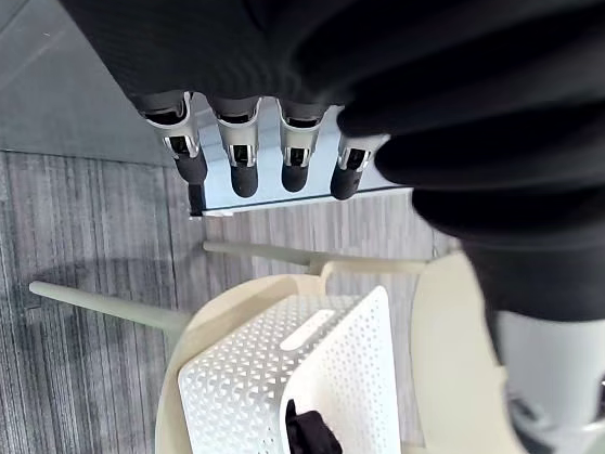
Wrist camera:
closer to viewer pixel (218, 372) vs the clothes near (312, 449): pixel (218, 372)
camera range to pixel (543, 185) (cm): 7.3
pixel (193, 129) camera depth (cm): 14.2
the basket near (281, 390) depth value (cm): 30.2
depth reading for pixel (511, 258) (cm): 10.1
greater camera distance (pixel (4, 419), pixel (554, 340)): pixel (4, 419)
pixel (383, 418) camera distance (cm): 51.8
